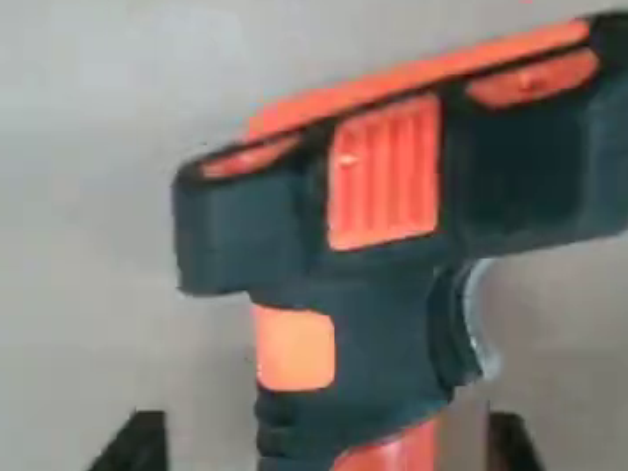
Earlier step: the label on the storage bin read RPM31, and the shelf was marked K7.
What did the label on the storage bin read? RPM31
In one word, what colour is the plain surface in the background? Grey
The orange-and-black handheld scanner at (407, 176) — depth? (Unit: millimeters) 129
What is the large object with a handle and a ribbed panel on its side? A handheld scanner or similar tool
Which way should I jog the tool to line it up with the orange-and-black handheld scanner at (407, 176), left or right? right
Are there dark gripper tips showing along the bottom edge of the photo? Yes, two of them
